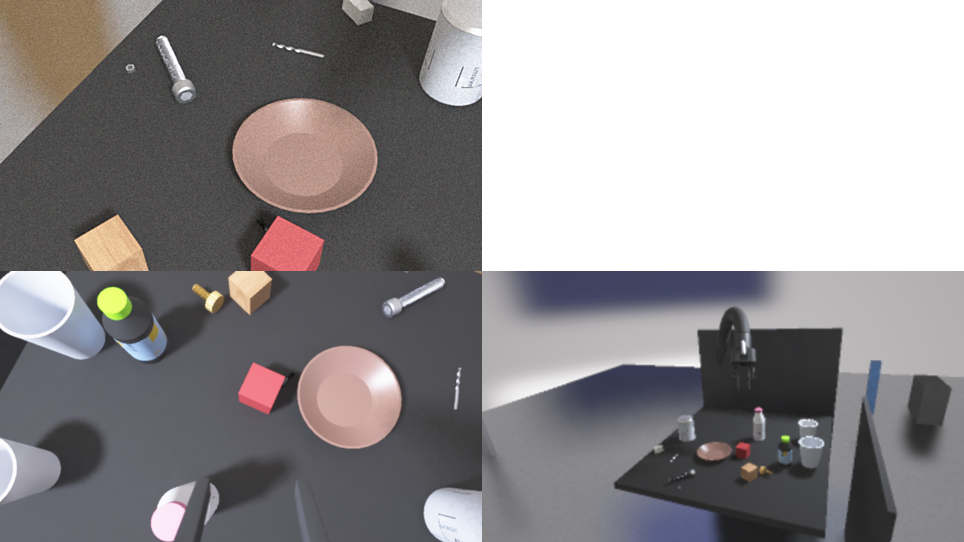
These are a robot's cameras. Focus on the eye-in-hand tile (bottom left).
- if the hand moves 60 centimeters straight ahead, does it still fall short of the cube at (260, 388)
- No.
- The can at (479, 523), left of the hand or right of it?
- My answer: right.
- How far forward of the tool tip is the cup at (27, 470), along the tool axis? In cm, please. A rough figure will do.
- 15 centimeters more.
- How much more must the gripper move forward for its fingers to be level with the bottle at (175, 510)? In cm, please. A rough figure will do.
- 7 centimeters in the pointing direction.
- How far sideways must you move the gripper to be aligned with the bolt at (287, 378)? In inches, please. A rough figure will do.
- For the bolt at (287, 378): 2 inches right.
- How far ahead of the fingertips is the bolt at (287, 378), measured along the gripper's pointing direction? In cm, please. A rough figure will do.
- 28 centimeters.
